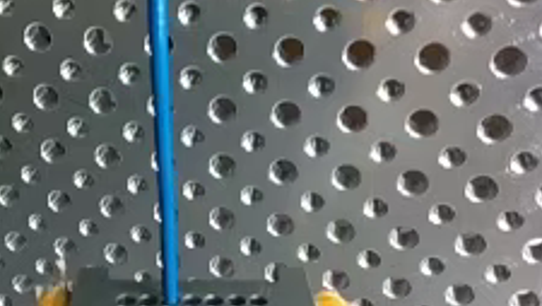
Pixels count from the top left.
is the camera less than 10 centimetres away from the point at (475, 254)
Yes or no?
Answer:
No.
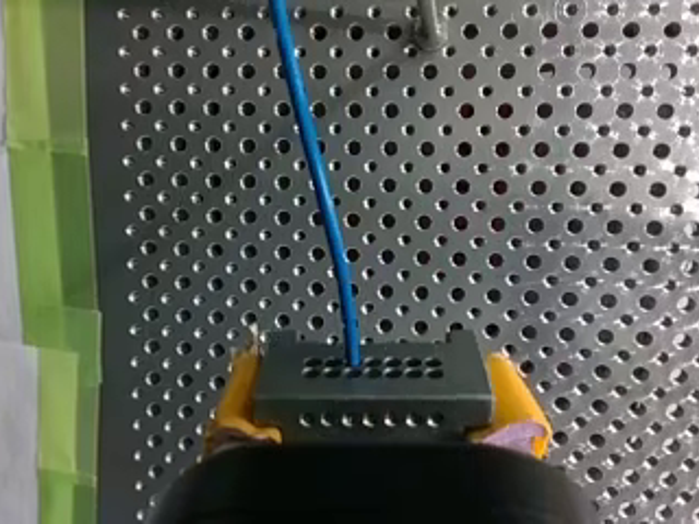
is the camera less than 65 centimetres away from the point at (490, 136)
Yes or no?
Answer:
Yes.
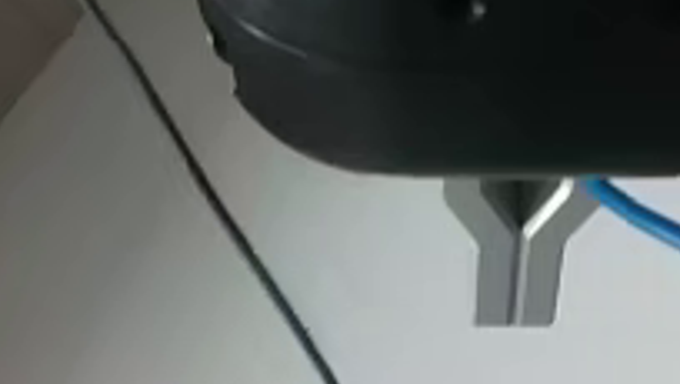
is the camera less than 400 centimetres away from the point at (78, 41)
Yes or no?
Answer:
Yes.
